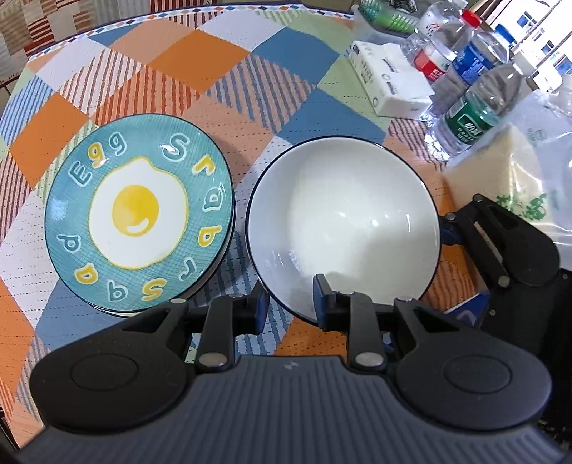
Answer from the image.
What distance is the surface at (461, 91) from the camera at? Answer in cm. Leave out the unit.
29.5
which is deeper the white bowl located at (343, 221) or the point located at (390, 82)
point located at (390, 82)
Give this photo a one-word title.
Tableware
Distance from camera: which is greater, the egg plate located at (139, 211) or the checked tablecloth located at (222, 71)?
checked tablecloth
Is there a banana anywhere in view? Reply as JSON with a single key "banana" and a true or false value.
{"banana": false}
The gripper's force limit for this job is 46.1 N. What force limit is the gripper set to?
46.1 N
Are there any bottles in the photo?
Yes, there are some bottles near the top right.
